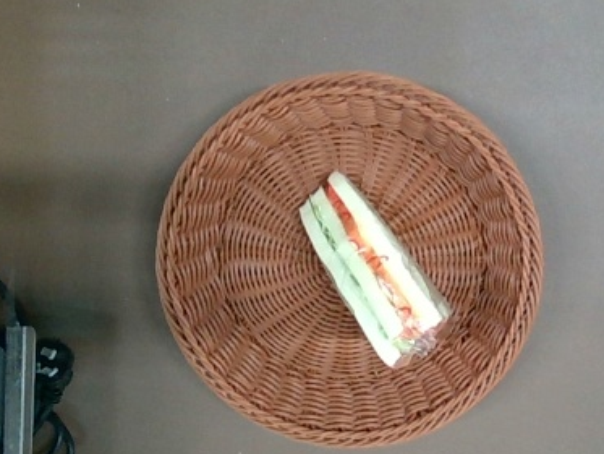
### For this image, determine the depth of the point at (65, 64). Use mm. No need to be exact.
535 mm.

### For this image, determine the depth of the point at (165, 31). Use mm. No need to be exact.
521 mm.

### For this image, determine the depth of the point at (472, 154). Use mm. No need to be exact.
461 mm.

### For this image, determine the depth of the point at (115, 203). Use mm. No need to be exact.
550 mm.

### For this image, determine the depth of the point at (386, 226). Use mm. No need to be exact.
475 mm.

### For this image, determine the depth of the point at (507, 70). Use mm. No need to be exact.
492 mm.

